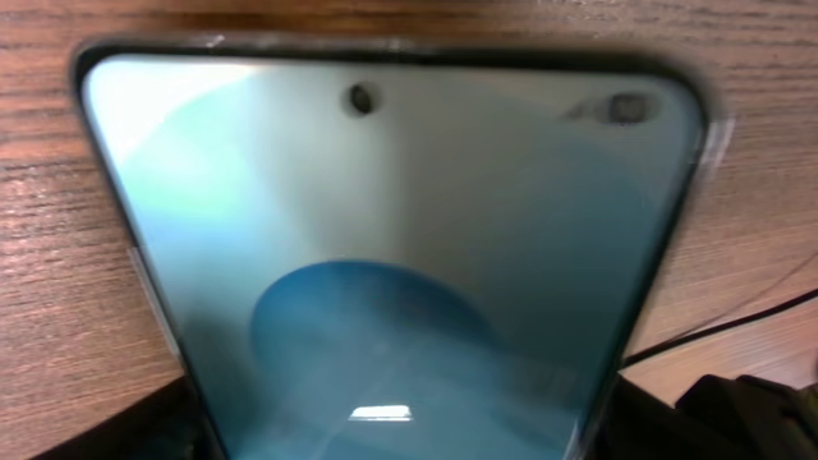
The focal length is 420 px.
tool-frame planar TCP move to the phone (centimetres; use signs: + is right and up):
-1, 2
depth of the phone (centimetres):
7
